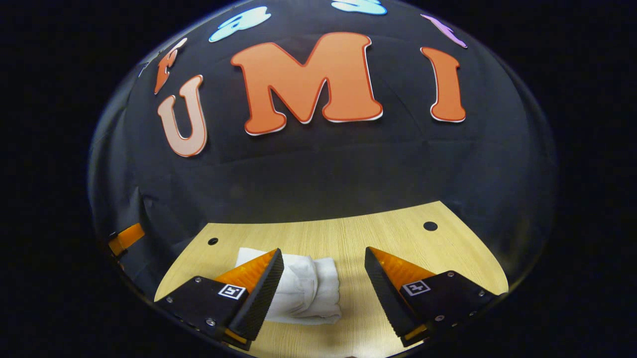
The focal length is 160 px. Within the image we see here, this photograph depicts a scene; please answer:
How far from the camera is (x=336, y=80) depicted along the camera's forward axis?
310mm

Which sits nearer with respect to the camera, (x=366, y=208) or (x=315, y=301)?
(x=315, y=301)

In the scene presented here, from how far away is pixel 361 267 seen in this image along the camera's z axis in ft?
1.23

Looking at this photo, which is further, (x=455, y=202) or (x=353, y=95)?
(x=455, y=202)

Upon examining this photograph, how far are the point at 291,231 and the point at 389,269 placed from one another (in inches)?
21.11

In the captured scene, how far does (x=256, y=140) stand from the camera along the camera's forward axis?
41.1 cm

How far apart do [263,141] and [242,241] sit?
17.79 inches

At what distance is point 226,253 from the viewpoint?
483 mm

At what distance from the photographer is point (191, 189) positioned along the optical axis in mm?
510

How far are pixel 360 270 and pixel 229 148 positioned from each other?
0.55 m

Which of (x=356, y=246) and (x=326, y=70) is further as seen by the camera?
(x=356, y=246)

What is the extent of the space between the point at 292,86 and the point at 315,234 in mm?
538

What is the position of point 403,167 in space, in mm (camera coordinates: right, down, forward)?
(276, -57, 473)

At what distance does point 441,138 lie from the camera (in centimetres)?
40.6

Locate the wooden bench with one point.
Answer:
[348, 238]

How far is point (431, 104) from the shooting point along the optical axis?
13.36 inches

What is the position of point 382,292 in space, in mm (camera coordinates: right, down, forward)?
(45, 89, 82)

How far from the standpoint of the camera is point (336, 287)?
0.995ft
